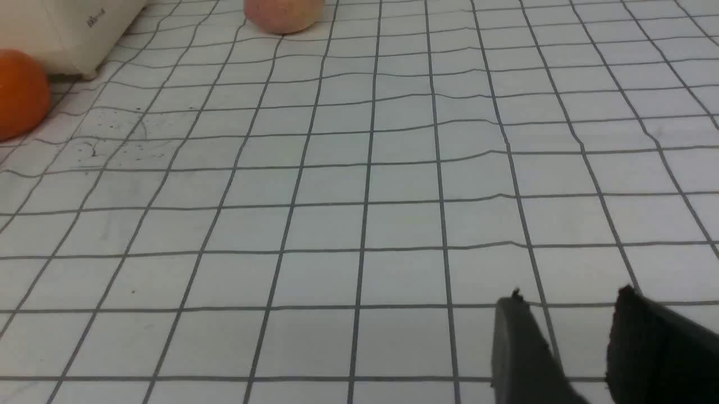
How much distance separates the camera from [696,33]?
1.428ft

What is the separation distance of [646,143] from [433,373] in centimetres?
22.0

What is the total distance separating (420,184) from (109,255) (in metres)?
0.198

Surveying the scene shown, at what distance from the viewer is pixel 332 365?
245 millimetres

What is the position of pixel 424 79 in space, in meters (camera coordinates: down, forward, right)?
(-0.110, 0.425, 0.045)

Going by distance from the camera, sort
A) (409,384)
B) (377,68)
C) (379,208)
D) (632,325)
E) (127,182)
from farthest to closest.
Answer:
1. (377,68)
2. (127,182)
3. (379,208)
4. (409,384)
5. (632,325)

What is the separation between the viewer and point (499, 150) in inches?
13.79

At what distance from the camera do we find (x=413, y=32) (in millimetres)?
490

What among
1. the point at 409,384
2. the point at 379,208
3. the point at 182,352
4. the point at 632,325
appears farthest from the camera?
the point at 379,208

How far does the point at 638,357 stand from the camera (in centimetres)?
9.7

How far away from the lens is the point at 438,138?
0.366 meters

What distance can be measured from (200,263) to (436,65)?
263 mm

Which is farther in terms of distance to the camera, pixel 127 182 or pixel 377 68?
pixel 377 68

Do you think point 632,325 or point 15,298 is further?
point 15,298

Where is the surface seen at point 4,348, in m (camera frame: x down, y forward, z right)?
(0.073, 0.269, -0.193)

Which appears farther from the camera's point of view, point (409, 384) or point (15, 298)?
point (15, 298)

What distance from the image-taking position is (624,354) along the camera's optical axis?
104 millimetres

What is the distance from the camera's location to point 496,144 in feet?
1.164

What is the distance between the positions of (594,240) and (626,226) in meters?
0.022

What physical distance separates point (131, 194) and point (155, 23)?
0.297 m

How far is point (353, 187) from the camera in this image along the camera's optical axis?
0.336 metres

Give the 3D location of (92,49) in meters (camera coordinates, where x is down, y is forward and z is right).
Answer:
(-0.144, 0.455, -0.247)

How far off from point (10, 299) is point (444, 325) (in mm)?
248
